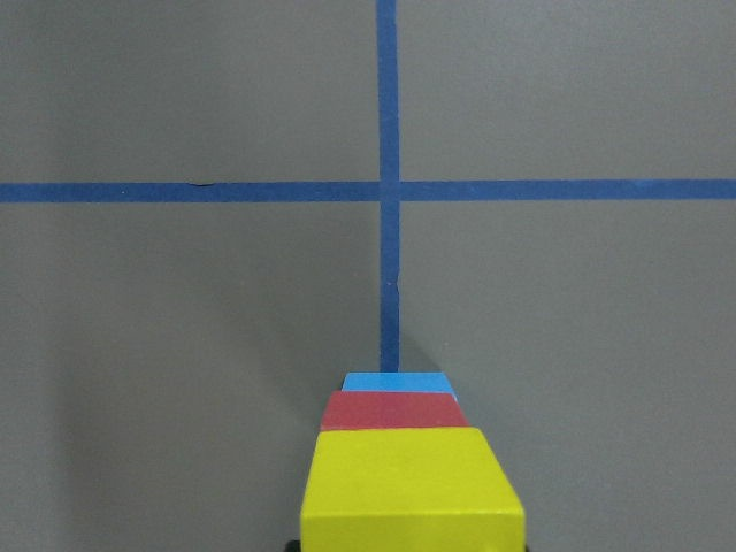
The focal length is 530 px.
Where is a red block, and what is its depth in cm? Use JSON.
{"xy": [351, 408], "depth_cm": 20.0}
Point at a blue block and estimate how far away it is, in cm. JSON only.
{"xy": [405, 382], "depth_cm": 25.6}
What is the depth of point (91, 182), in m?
0.28
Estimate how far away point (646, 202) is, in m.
0.27
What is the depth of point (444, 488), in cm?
13.8
